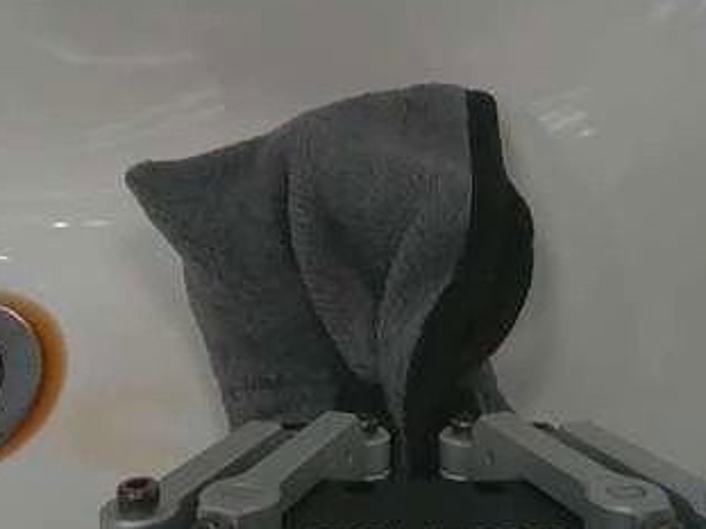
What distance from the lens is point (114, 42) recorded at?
0.819 feet

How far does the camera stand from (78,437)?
0.251 m

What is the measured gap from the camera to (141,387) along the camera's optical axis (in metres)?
0.255

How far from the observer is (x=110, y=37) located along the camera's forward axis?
0.249 metres

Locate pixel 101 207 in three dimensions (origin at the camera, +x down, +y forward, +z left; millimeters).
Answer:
(-18, 268, 77)

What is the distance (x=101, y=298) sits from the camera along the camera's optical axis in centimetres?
26.4

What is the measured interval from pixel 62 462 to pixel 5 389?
0.029m

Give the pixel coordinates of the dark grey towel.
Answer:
(350,248)

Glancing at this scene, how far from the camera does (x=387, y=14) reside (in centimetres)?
24.3

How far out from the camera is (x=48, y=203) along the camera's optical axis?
10.54 inches

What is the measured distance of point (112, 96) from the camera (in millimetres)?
257

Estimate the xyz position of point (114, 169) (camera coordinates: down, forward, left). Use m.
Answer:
(-0.029, 0.267, 0.073)

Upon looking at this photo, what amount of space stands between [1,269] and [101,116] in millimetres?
56
